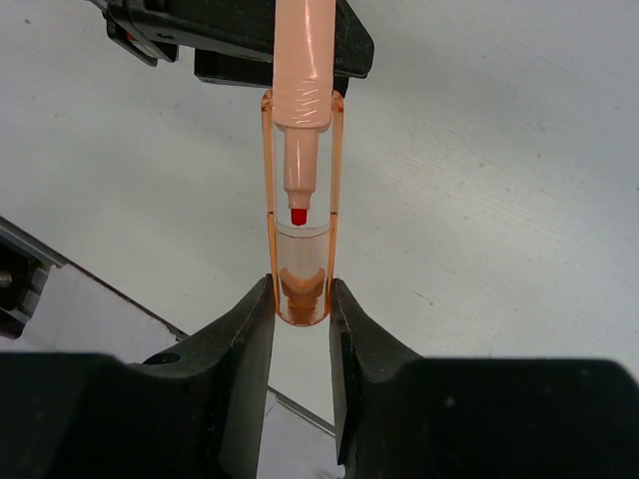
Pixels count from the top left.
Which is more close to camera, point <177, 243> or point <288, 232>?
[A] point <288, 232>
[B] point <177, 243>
[A]
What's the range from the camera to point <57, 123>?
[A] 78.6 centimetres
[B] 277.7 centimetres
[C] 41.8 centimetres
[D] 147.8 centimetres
[C]
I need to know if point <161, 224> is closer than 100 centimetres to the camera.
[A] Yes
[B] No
[A]
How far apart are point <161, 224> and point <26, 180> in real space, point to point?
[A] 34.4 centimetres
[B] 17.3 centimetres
[B]
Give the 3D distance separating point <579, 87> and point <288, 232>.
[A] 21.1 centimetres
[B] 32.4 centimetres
[B]
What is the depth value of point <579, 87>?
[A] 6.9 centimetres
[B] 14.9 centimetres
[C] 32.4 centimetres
[C]
